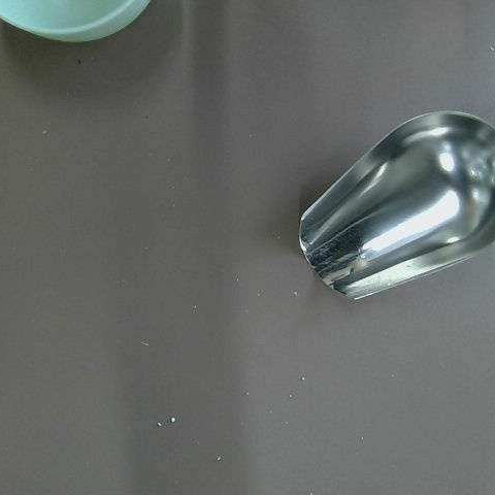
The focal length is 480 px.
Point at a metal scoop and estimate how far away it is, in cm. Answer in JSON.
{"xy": [431, 195], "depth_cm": 31.6}
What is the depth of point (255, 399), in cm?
35.3
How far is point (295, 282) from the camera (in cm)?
35.0
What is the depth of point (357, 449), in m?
0.35
